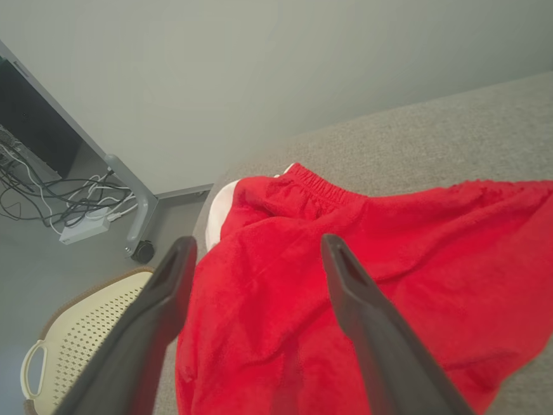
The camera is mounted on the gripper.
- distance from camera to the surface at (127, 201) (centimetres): 107.7
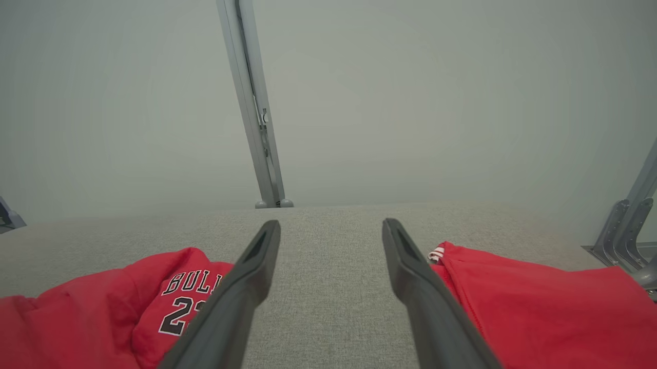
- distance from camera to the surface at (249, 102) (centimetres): 63.8
